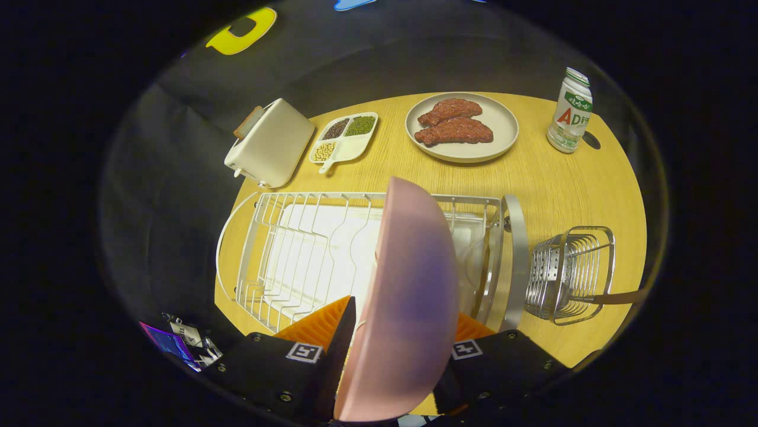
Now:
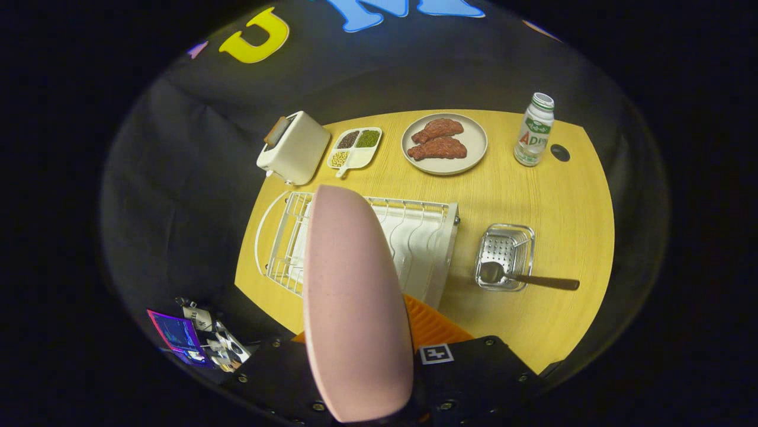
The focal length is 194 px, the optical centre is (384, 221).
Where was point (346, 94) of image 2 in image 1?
[334, 79]
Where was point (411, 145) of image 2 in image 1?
[418, 128]
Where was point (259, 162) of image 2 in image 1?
[226, 160]
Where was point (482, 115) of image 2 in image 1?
[500, 96]
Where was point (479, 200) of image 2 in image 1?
[520, 196]
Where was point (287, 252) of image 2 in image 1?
[259, 272]
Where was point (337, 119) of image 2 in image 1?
[323, 107]
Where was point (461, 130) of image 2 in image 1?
[479, 111]
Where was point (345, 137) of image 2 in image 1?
[332, 127]
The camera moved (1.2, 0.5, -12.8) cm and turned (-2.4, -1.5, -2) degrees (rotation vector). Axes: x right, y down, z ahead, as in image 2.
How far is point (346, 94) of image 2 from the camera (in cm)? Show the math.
In image 1: (334, 79)
Lens distortion: too large to triangulate
Depth by eye ≈ 48.4 cm
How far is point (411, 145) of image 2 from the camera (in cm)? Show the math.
In image 1: (418, 128)
Lens distortion: too large to triangulate
Depth by eye ≈ 43.0 cm
